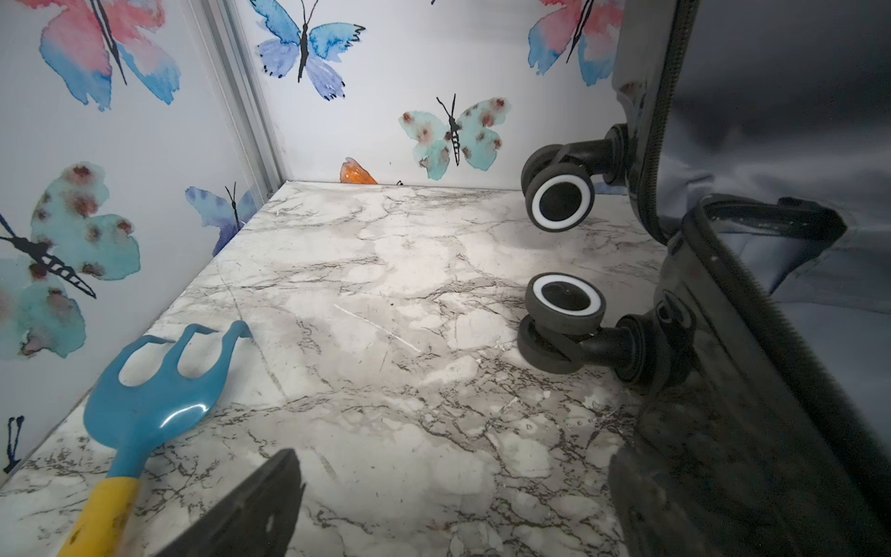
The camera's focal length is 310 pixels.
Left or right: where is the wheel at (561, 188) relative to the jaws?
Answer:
right
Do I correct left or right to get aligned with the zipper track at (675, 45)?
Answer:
right
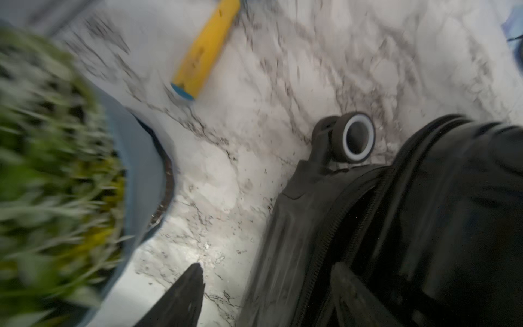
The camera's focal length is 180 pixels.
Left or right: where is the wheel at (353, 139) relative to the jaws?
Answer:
right
